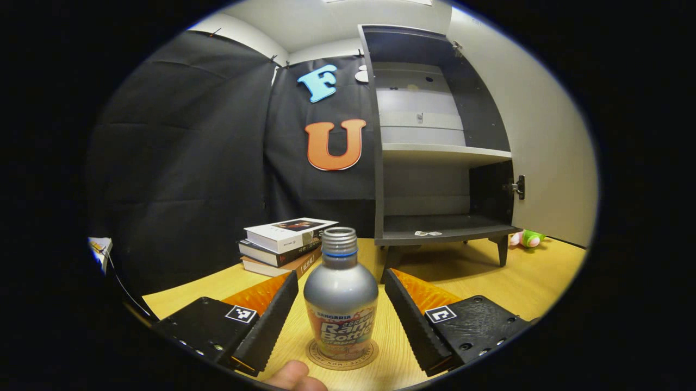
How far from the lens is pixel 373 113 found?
0.321 meters

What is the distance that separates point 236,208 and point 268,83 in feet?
2.967

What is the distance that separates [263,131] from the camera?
33.92 inches

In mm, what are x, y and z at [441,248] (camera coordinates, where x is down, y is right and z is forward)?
(208, 335, 513)

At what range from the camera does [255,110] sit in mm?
779

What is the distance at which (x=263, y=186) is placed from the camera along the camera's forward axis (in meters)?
0.844

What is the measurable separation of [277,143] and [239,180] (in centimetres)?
30.1

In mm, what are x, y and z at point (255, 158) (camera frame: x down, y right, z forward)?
(-228, -468, 812)

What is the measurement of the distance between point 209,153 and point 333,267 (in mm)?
835

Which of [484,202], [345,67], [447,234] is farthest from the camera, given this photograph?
[345,67]

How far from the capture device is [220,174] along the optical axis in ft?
2.150

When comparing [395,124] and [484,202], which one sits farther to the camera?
[395,124]

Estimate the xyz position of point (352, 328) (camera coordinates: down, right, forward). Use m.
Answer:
(0.120, 0.006, 0.101)

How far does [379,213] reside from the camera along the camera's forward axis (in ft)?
1.063

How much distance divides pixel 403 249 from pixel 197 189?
82.5 centimetres

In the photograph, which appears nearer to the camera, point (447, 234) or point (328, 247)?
point (328, 247)

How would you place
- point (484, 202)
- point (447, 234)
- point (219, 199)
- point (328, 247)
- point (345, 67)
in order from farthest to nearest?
point (345, 67) > point (219, 199) > point (484, 202) > point (447, 234) > point (328, 247)

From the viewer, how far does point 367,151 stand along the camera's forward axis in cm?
77.7

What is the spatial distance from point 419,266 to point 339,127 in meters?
0.767

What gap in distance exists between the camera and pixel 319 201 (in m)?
0.805

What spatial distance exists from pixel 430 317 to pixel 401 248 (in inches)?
12.09

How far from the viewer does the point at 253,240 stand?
1.300ft

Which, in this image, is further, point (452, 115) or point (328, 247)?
point (452, 115)
